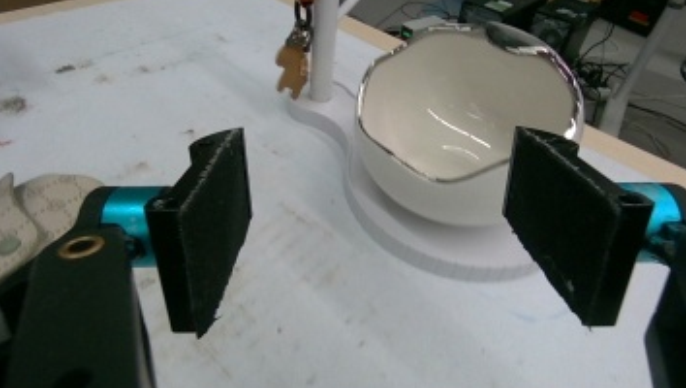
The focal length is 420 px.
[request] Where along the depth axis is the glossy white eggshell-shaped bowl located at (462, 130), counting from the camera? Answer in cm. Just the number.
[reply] 30.9
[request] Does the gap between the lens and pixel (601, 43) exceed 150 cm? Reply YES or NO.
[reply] YES.
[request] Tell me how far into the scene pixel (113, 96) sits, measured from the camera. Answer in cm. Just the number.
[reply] 37.4
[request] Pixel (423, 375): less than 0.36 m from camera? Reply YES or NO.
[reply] YES.
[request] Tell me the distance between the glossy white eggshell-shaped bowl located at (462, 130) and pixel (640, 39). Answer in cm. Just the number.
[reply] 248.9
